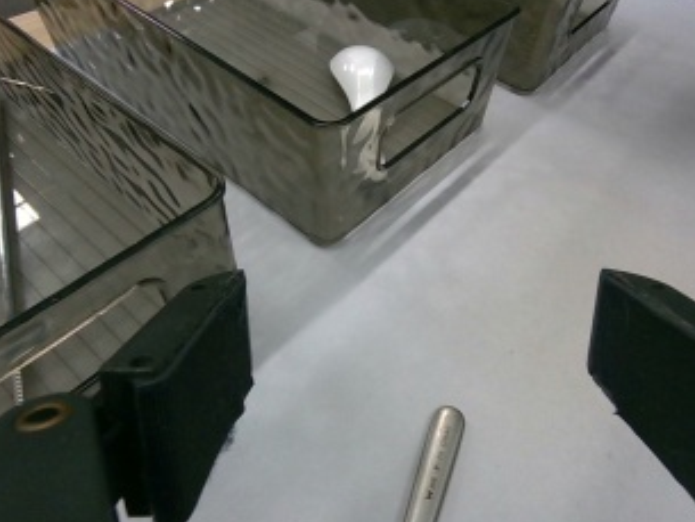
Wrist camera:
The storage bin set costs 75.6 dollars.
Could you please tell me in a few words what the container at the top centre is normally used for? Storing and organising small items
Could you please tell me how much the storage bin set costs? The storage bin set costs 75.6 dollars.
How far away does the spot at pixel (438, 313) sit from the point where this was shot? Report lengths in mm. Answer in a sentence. Measured from the camera, the spot at pixel (438, 313) is 231 millimetres away.
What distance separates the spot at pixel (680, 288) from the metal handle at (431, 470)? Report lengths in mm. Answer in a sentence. The distance from the spot at pixel (680, 288) to the metal handle at (431, 470) is 165 millimetres.
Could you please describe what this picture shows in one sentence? Smoky see-through plastic bins stand on a pale surface, one with a glossy white object inside, while a slim metal object lies near the open black jaws of a gripper.
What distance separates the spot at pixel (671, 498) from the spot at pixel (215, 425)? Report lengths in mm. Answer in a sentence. The spot at pixel (671, 498) and the spot at pixel (215, 425) are 189 millimetres apart.
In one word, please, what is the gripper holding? Nothing
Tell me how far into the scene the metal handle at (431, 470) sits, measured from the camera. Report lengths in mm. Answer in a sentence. The estimated depth of the metal handle at (431, 470) from the camera is 185 millimetres.
